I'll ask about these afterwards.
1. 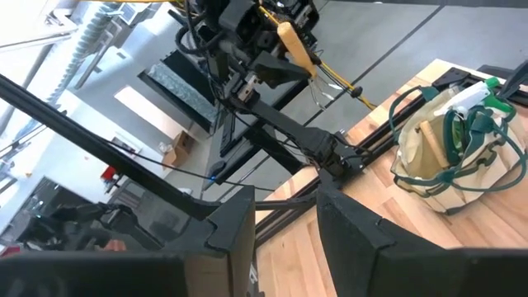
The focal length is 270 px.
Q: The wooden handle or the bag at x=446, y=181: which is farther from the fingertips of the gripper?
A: bag
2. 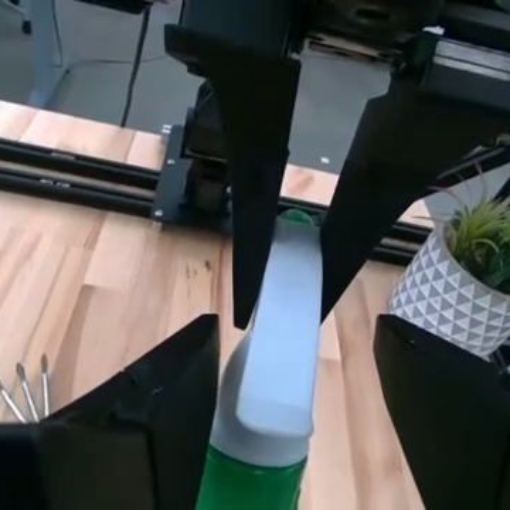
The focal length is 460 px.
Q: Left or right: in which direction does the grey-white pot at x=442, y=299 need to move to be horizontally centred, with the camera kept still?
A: left
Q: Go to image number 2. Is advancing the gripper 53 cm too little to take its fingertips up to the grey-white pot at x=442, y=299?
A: No
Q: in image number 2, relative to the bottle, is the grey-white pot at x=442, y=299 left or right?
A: right
